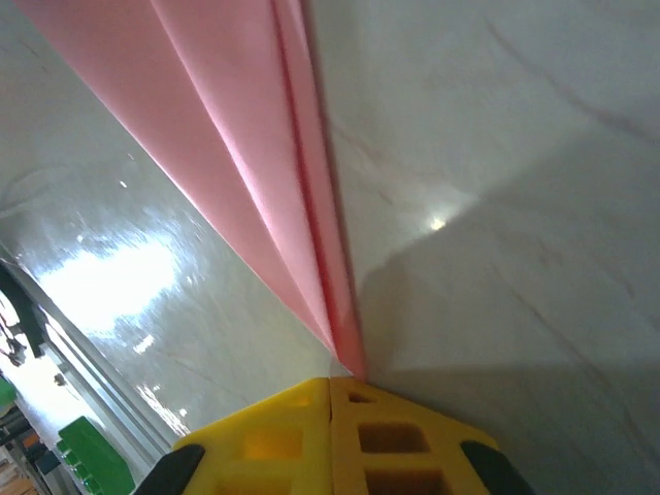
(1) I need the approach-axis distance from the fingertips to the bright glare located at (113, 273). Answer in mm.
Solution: 64 mm
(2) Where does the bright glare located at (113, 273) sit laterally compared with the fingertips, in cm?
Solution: 8 cm left
